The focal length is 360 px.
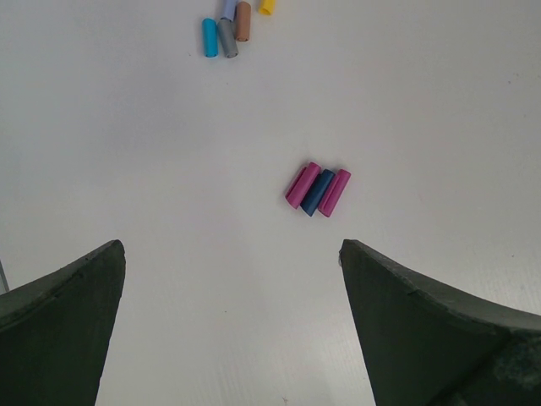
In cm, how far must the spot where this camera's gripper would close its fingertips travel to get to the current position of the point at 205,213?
18.4

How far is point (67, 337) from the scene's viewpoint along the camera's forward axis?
0.304 feet

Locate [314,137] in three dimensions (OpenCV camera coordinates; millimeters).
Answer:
(37, -57, 322)

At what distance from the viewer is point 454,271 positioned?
0.322 meters

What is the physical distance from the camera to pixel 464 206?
1.050 feet

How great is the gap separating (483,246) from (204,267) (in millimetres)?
241

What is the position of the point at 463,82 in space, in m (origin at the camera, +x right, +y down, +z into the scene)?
(0.160, -0.101, 0.317)

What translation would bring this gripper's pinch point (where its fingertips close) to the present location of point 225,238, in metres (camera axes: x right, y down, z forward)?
(-0.026, 0.014, 0.178)

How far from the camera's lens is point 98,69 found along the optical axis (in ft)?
1.068

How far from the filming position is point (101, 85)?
32.6 cm

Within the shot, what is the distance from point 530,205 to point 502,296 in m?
0.079

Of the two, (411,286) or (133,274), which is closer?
(411,286)

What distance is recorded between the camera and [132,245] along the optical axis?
1.081 ft

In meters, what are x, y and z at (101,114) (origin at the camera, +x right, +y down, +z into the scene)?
(-0.159, -0.083, 0.327)

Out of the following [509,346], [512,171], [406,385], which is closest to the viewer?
[509,346]

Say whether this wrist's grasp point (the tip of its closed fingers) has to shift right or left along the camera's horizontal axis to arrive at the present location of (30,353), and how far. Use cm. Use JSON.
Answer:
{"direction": "left", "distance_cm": 3.8}

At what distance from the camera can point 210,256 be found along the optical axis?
12.90 inches

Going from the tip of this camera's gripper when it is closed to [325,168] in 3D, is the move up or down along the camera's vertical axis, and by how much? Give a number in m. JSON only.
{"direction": "up", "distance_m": 0.048}

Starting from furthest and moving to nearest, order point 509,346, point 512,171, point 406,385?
point 512,171 → point 406,385 → point 509,346

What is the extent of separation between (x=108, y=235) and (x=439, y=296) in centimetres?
30.7

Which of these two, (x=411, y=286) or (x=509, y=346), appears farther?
(x=411, y=286)

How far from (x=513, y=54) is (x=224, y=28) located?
24.1 centimetres

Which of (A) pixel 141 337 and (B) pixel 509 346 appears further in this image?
(A) pixel 141 337

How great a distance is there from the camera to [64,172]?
1.080 feet

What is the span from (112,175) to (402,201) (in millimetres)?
261

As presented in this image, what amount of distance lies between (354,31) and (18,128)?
1.065 ft

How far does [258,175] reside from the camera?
0.325 m
